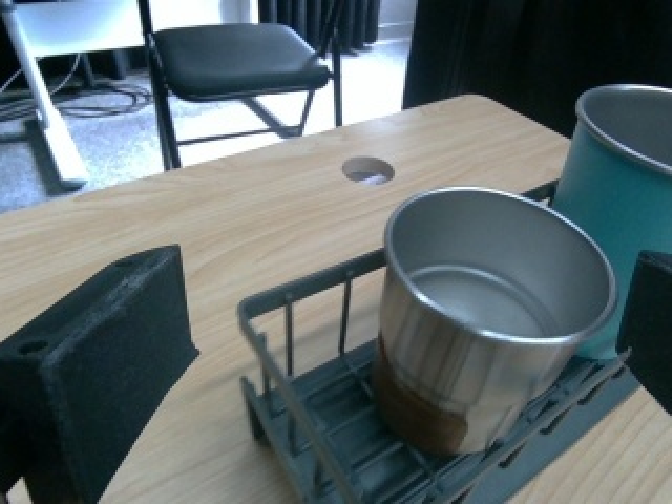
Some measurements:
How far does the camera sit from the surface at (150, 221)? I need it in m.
roughly 0.357 m

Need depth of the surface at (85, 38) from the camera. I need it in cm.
roughly 155.2 cm

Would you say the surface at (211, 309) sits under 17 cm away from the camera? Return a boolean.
false

